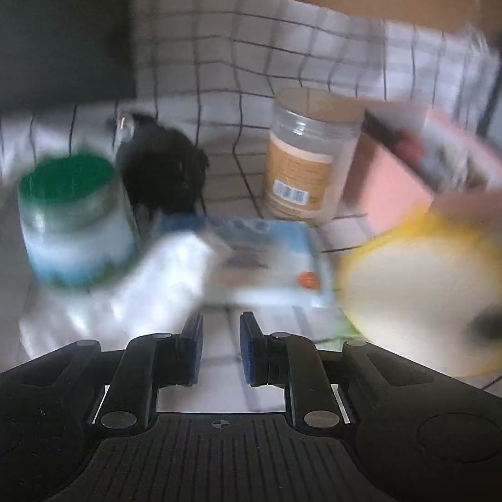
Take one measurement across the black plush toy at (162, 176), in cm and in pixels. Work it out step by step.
Physical size ≈ 7.0 cm
Edge pixels: (161, 125), (164, 212)
Size in pixels = √((164 - 161)² + (212 - 125)²) = 87 px
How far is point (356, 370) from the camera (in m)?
0.077
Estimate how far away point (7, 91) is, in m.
0.234
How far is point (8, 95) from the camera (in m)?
0.236
